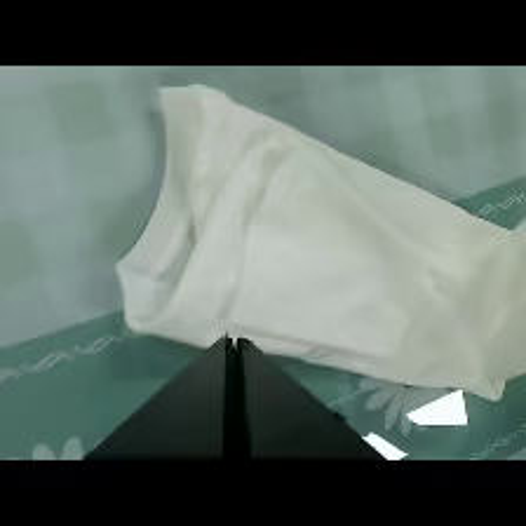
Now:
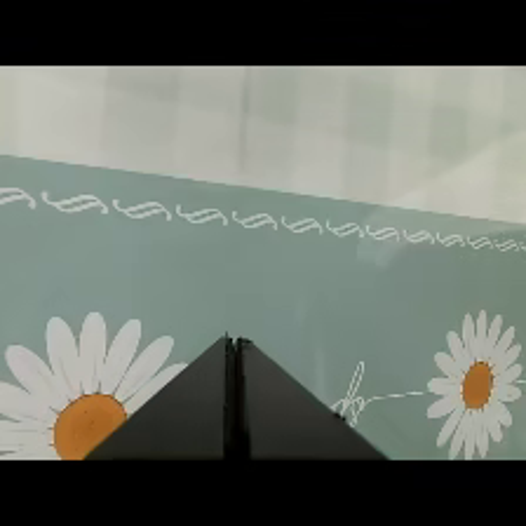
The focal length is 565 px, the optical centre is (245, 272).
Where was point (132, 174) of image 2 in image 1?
[21, 348]
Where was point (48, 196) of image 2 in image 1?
out of view
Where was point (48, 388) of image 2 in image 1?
out of view
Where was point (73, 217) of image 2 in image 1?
out of view
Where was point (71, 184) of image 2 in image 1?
out of view
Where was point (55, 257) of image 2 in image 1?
out of view
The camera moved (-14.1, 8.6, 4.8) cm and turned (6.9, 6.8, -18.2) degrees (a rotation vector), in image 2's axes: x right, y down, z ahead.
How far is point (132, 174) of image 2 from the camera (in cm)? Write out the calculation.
In image 1: (21, 348)
Lens distortion: small
Without the rotation = (21, 348) rotated by (-6.9, -6.8, 18.2) degrees = (-89, 333)
Shift in x = -89 - 132 = -221 px
Pixels from centre = -89 - 245 = -334 px
Depth = (focal length * move right - pixels from centre * move ahead) / shift = (565 * (-14.1) - (-334) * 4.8) / (-221) = (-7966.5 - (-1603.2)) / (-221) = -6363.3 / (-221) = 28.8 cm
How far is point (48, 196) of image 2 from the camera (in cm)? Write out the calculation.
In image 1: out of view, so can't triangulate
Depth: about 26.5 cm
